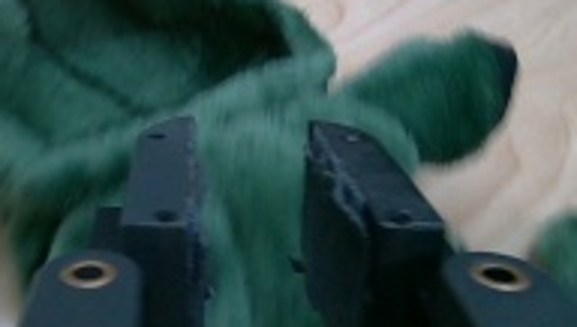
The distance from the camera to the spot at (x=52, y=154) is 16 centimeters.
The depth at the spot at (x=58, y=133) is 19 centimeters.
In camera coordinates, the spot at (x=425, y=313) has a depth of 8 centimeters.
The range from the camera to the spot at (x=320, y=187) is 10 centimeters.
The estimated depth of the spot at (x=545, y=307) from the camera is 7 centimeters.
In this image, the depth of the spot at (x=277, y=49) is roughly 21 centimeters.
The depth at the spot at (x=184, y=154) is 9 centimeters.
